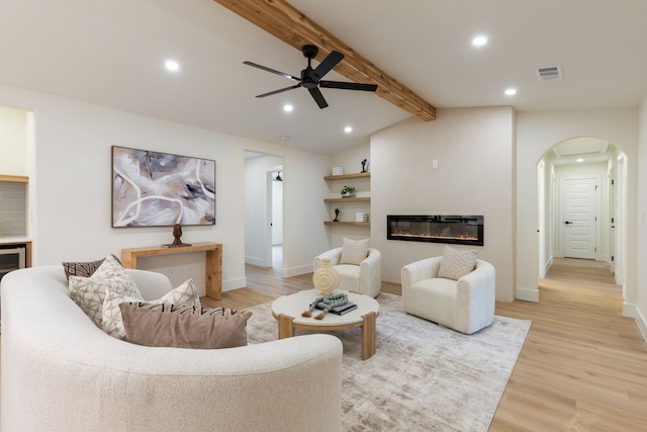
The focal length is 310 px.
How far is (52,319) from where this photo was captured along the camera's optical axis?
1.10m

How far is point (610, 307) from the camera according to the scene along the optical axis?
4102mm

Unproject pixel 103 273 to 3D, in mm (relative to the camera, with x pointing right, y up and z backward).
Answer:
(-1344, -352, -1925)

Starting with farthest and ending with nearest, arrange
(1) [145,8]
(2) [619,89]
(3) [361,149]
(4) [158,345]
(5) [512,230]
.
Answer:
1. (3) [361,149]
2. (5) [512,230]
3. (2) [619,89]
4. (1) [145,8]
5. (4) [158,345]

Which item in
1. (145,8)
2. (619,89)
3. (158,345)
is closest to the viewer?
(158,345)

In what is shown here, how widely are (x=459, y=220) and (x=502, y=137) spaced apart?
1.29 metres

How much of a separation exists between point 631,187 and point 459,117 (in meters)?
2.22

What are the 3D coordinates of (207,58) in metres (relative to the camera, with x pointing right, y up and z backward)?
(-1.12, 1.53, -3.05)

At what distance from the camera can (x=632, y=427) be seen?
6.16ft

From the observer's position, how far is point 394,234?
5406 millimetres

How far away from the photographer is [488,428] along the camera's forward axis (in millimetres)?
1855

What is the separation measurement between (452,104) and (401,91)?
1142 millimetres

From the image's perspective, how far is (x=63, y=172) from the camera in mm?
3396

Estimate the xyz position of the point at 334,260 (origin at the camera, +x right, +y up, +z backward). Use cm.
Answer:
(16, -67, -474)

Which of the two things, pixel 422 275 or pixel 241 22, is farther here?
pixel 422 275

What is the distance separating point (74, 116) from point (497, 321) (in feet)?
17.2

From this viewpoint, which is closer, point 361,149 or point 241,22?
point 241,22

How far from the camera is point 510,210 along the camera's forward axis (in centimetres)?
431

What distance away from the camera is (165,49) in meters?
2.84

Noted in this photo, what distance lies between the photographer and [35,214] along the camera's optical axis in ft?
10.6

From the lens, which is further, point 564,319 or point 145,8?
point 564,319

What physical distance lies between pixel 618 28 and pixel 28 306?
3.92m

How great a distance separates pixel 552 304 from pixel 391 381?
323cm
